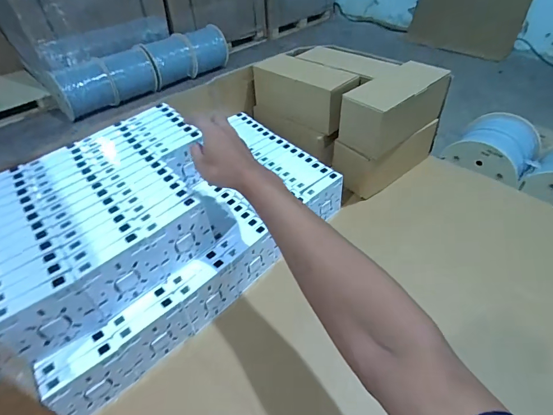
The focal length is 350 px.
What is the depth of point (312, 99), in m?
0.699
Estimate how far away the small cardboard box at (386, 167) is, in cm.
74.1
